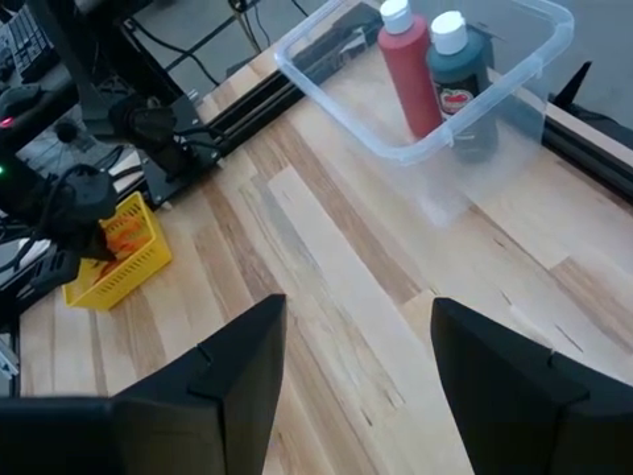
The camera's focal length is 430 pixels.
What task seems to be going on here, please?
Possibly sorting or moving items between containers
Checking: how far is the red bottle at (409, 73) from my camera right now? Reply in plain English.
Somewhere near 43.4 cm.
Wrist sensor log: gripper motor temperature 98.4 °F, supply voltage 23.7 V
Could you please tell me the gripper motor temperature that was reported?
98.4 °F
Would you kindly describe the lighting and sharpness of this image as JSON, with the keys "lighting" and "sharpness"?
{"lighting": "fairly bright and even", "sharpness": "slightly soft"}
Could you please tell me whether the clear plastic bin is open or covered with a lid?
The clear plastic bin is open, with no lid on it.
